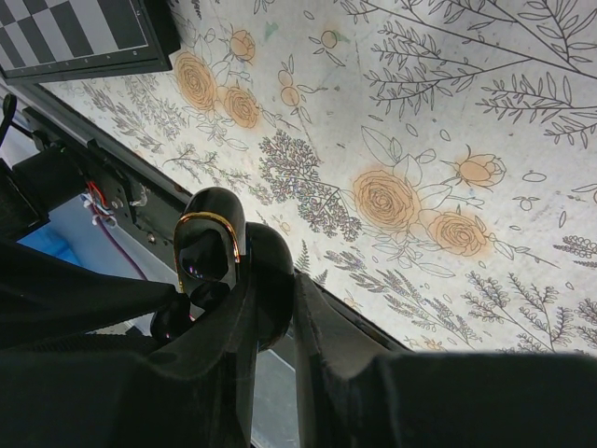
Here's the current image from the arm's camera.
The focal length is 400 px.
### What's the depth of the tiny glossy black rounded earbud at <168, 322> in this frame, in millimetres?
133 mm

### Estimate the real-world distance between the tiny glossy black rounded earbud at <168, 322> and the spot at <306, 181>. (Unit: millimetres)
145 mm

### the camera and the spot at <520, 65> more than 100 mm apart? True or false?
True

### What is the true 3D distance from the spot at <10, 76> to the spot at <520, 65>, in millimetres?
472 mm

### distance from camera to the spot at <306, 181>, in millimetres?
256 mm

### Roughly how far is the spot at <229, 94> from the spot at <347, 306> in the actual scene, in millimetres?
175 mm

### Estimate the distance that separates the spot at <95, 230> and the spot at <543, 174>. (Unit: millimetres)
610 mm

